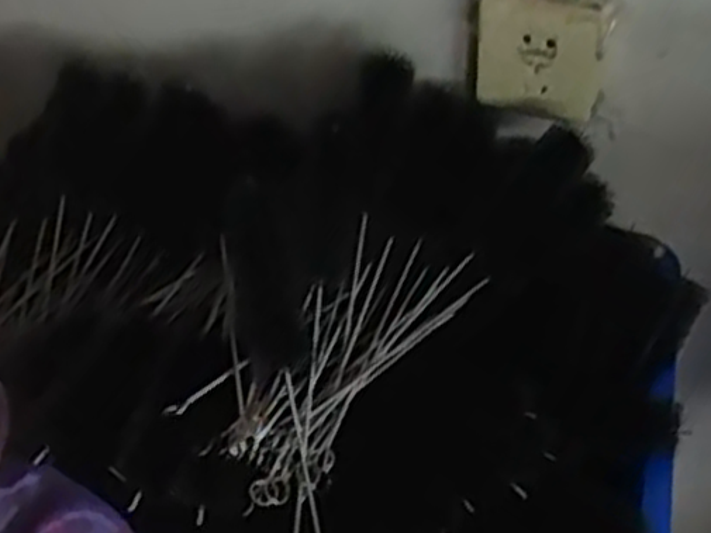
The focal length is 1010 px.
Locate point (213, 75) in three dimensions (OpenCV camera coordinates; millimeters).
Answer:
(-118, -158, 864)

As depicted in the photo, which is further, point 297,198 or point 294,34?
point 294,34

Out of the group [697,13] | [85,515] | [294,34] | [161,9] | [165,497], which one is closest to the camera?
[85,515]

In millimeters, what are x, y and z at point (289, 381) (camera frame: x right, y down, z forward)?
(-38, 66, 579)

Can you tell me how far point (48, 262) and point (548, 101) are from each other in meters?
0.380

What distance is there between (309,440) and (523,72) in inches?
12.49

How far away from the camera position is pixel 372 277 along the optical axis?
66.4 cm

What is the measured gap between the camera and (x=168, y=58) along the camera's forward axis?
91.6cm

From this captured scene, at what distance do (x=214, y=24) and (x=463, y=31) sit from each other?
0.839ft

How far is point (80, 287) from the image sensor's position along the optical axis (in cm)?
73.6

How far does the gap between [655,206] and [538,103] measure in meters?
0.154

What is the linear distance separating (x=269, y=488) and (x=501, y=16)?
362 mm

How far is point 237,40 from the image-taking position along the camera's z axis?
86.4cm

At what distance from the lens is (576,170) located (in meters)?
0.723

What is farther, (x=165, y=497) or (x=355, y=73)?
(x=355, y=73)

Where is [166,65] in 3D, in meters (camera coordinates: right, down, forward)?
(-0.165, -0.176, 0.915)

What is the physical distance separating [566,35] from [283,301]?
10.35 inches

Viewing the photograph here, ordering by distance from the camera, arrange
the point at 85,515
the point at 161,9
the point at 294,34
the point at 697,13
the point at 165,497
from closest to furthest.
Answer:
the point at 85,515
the point at 165,497
the point at 697,13
the point at 294,34
the point at 161,9

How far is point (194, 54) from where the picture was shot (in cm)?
89.7

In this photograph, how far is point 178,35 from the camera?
0.913 metres

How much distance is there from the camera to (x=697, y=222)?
826mm

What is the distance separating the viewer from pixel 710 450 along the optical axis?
98.4 centimetres
